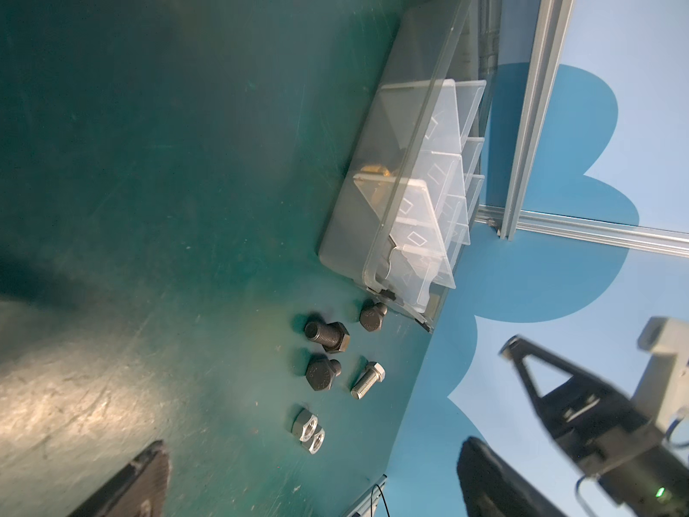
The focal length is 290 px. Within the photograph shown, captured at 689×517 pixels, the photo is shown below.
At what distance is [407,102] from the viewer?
0.646 ft

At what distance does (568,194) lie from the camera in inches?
24.77

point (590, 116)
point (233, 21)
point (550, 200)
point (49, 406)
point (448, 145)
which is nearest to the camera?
point (49, 406)

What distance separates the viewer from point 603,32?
377 millimetres

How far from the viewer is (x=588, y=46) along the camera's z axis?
39.4 cm

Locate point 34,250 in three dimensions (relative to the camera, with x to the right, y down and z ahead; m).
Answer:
(-0.095, -0.002, 0.079)

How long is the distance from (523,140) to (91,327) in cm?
58.2

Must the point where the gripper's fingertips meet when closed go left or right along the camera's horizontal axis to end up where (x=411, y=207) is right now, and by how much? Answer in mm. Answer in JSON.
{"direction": "right", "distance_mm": 56}

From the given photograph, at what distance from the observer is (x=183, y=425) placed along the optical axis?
14.6 cm

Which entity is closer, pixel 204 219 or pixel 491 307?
pixel 204 219

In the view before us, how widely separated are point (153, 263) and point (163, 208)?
21 mm

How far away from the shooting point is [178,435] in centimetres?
14.4

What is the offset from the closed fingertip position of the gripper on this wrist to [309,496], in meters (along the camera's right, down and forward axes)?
(-0.033, 0.211, 0.239)

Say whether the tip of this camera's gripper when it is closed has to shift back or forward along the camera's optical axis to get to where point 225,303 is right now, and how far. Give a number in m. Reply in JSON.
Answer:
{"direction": "forward", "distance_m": 0.056}

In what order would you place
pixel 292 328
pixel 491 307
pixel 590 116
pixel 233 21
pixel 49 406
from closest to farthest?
pixel 49 406 < pixel 233 21 < pixel 292 328 < pixel 590 116 < pixel 491 307

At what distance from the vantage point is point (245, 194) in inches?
5.57

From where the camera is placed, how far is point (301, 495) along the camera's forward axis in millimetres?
308

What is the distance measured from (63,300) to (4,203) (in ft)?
0.105

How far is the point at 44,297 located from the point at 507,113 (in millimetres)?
586

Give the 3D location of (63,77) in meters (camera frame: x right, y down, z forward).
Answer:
(-0.080, -0.048, 0.077)

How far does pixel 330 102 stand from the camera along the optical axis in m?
0.178

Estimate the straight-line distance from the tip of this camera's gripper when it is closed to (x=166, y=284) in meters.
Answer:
0.084

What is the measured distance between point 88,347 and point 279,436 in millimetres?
179

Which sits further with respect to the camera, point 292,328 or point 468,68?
point 468,68

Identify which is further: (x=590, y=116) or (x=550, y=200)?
(x=550, y=200)

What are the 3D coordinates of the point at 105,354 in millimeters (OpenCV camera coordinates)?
(-94, 35, 104)

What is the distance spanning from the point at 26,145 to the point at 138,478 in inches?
3.55
